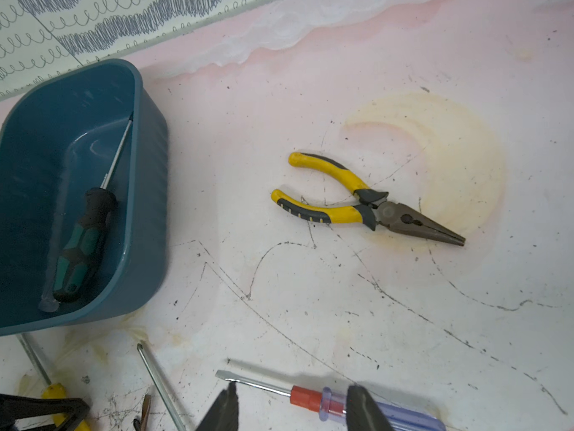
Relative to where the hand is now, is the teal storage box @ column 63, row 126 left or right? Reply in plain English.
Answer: With respect to the fingers, the teal storage box @ column 63, row 126 is located on the left.
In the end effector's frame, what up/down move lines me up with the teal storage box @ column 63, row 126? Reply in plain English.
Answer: The gripper's vertical error to the teal storage box @ column 63, row 126, expressed in its own frame, is 52 mm up.
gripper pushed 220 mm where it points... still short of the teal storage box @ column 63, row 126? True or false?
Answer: True
